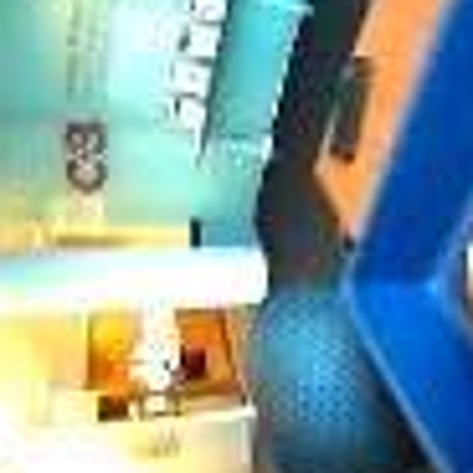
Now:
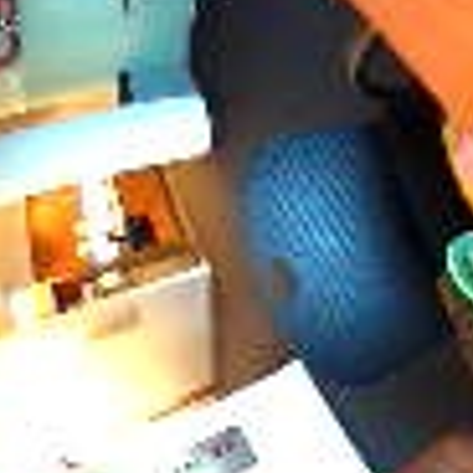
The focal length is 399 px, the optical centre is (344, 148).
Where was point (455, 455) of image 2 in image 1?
out of view
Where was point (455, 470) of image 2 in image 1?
out of view
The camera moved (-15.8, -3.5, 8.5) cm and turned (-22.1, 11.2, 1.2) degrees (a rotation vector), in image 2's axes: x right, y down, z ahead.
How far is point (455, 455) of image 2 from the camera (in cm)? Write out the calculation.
Match in image 1: out of view, so can't triangulate
Depth ≈ 48.5 cm
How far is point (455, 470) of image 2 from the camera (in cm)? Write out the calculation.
Match in image 1: out of view, so can't triangulate
Depth ≈ 47.1 cm
